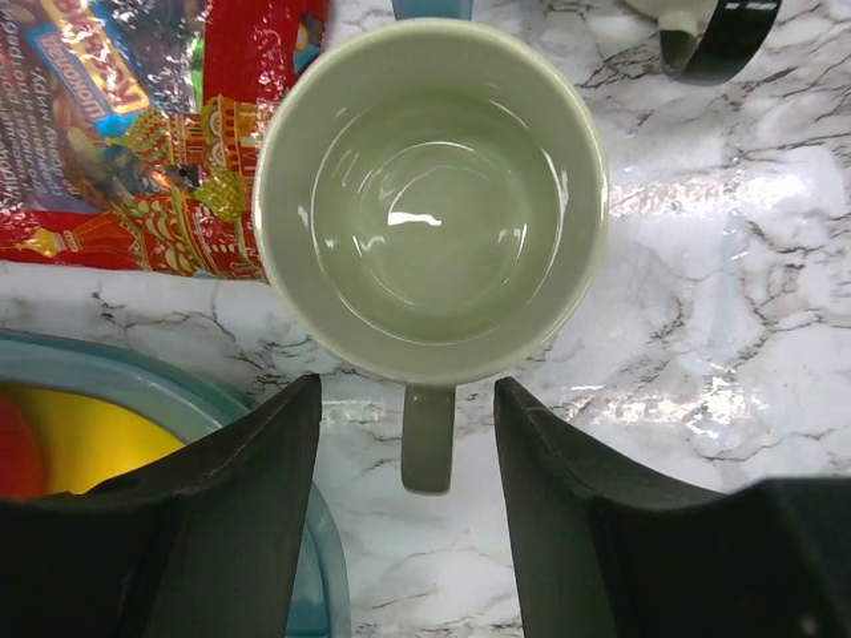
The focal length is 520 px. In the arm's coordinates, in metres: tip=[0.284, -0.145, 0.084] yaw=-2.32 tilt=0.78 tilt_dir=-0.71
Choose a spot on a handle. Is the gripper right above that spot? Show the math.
Handle: pixel (428, 439)
Going straight down, the gripper lands at: (406, 391)
Error right in the image ~ 0.007 m
Error up in the image ~ -0.012 m
Image right, in the arm's axes = (cos(yaw), sin(yaw)) = (cos(-2.32), sin(-2.32)) = (-0.681, -0.732)
Image up, in the arm's axes = (-sin(yaw), cos(yaw)) = (0.732, -0.681)
Move = error right * image right + error up * image up = 0.007 * (-0.681, -0.732) + (-0.012) * (0.732, -0.681) = (-0.014, 0.003) m
Goal = tip + move = (0.284, -0.145) + (-0.014, 0.003) = (0.270, -0.142) m
Length of the move = sqrt((-0.014)**2 + 0.003**2) = 0.014 m
Lined up (within 0.02 m)? 0.014 < 0.02, so yes
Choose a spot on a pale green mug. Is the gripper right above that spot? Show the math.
Pale green mug: pixel (432, 200)
Going straight down, the gripper lands at: (406, 391)
Error right in the image ~ 0.007 m
Error up in the image ~ 0.063 m
Image right, in the arm's axes = (cos(yaw), sin(yaw)) = (cos(-2.32), sin(-2.32)) = (-0.681, -0.732)
Image up, in the arm's axes = (-sin(yaw), cos(yaw)) = (0.732, -0.681)
Move = error right * image right + error up * image up = 0.007 * (-0.681, -0.732) + 0.063 * (0.732, -0.681) = (0.041, -0.048) m
Goal = tip + move = (0.284, -0.145) + (0.041, -0.048) = (0.325, -0.193) m
Length of the move = sqrt(0.041**2 + (-0.048)**2) = 0.063 m
Lined up (within 0.02 m)? 0.063 >= 0.02, so no
